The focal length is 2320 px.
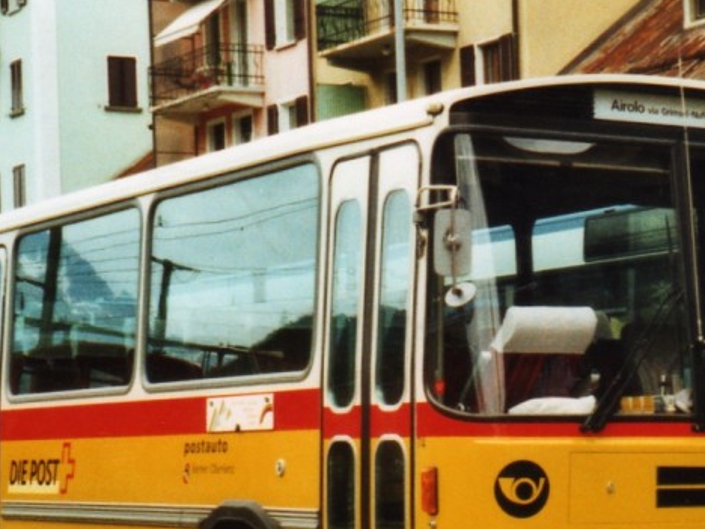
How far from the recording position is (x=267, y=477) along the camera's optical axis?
10.6 meters

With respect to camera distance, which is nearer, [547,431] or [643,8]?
[547,431]

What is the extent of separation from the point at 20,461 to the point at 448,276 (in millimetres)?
5405

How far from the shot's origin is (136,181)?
12.6 metres

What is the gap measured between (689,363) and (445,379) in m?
1.06

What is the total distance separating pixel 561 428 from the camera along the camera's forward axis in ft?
30.0

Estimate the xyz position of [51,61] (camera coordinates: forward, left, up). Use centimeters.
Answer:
(6394, 817, 554)

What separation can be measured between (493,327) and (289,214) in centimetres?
185

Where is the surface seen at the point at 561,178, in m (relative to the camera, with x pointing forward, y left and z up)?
(9.44, -0.85, 0.35)

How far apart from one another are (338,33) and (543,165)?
37.4m

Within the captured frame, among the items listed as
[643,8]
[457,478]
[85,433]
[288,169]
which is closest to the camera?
[457,478]

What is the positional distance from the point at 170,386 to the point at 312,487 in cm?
185

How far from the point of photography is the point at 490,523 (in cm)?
901

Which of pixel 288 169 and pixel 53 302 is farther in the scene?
pixel 53 302

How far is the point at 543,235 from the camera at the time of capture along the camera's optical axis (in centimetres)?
926

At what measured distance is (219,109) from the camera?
5352 cm

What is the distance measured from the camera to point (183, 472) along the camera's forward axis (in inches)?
453

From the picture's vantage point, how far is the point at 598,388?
924cm

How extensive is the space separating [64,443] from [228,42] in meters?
40.9

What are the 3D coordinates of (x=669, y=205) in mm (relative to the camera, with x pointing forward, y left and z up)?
(9627, -1324, 246)

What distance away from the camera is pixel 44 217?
13918 mm

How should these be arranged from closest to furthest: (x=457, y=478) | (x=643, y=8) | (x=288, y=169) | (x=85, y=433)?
(x=457, y=478) < (x=288, y=169) < (x=85, y=433) < (x=643, y=8)

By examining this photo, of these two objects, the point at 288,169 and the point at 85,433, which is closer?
the point at 288,169
